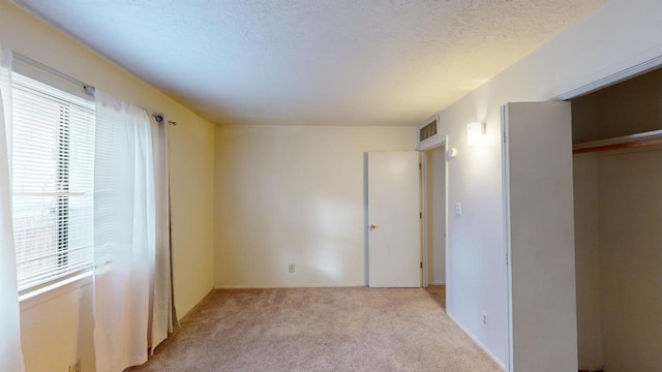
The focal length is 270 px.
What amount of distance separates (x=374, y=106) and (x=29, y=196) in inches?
111

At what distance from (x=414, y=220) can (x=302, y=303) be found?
191cm

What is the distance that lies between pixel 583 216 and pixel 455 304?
1439mm

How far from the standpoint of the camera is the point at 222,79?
227cm

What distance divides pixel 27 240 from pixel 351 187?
320cm

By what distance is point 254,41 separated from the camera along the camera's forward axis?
1693 millimetres

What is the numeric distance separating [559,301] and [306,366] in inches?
71.9

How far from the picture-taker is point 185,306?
3051 millimetres

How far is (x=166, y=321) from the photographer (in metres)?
2.45

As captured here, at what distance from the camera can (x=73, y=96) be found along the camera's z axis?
1726mm

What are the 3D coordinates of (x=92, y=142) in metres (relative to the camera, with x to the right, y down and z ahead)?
(-1.67, -0.31, 1.89)

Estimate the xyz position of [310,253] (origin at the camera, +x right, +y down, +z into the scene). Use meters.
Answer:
(-0.30, 0.99, 3.95)

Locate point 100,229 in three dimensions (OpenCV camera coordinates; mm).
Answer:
(-1593, 304, 1865)

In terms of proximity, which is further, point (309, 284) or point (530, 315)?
point (309, 284)

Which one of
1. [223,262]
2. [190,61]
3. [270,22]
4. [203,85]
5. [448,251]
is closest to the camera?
[270,22]

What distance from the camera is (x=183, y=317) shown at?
2.98 m

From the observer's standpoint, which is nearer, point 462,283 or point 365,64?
point 365,64

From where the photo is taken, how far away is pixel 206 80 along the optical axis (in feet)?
7.52

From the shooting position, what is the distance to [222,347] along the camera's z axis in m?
2.43

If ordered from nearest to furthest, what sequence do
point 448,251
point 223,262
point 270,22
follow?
point 270,22
point 448,251
point 223,262

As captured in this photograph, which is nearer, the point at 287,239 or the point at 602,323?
the point at 602,323

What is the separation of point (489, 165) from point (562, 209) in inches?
29.0

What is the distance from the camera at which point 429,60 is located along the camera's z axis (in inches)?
77.4
